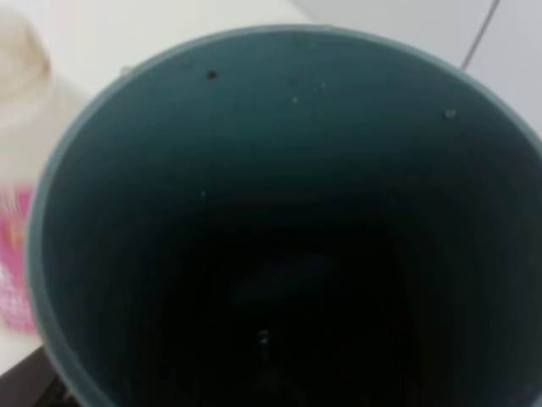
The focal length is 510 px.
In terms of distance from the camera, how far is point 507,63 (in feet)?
1.482

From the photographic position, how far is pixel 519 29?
0.441m

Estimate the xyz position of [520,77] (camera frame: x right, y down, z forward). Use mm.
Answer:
(219, -113, 450)

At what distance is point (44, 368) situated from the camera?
3.39 inches

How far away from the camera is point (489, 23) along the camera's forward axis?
452 millimetres

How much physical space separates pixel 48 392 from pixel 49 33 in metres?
0.428

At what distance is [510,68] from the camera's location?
45.2 cm

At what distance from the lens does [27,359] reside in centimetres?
8.7

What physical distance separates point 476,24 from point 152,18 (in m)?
0.292

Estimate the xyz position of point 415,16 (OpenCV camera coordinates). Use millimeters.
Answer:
(135, -176, 477)

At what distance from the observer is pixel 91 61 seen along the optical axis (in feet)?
1.382

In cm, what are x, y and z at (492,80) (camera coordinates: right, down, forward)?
(20.1, -11.4, 46.4)

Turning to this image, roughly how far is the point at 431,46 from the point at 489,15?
0.053 m

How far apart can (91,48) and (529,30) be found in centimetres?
37.2

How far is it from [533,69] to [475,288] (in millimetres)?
402

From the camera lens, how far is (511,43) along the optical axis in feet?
1.466

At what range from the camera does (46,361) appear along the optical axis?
3.40 inches
